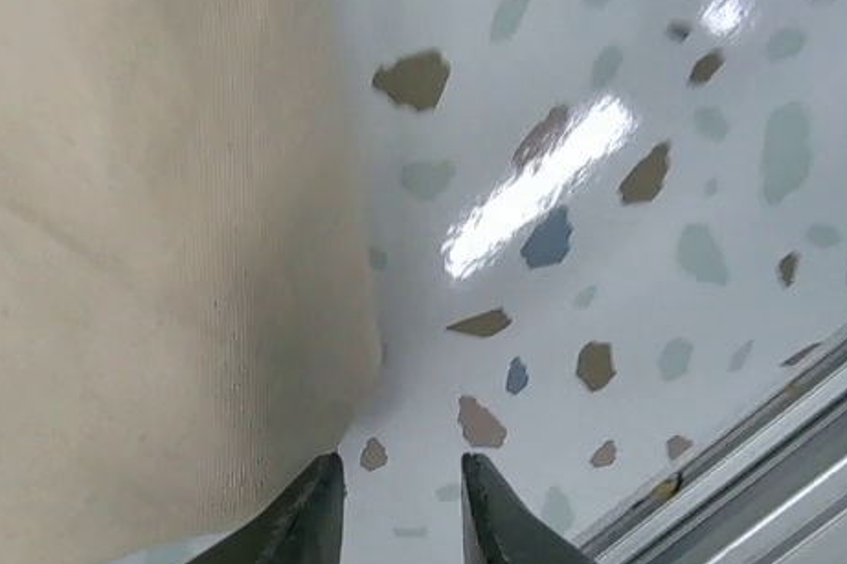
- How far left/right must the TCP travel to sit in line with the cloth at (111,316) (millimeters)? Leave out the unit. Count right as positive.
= -82
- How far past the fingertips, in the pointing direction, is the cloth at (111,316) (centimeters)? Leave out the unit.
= 5.5
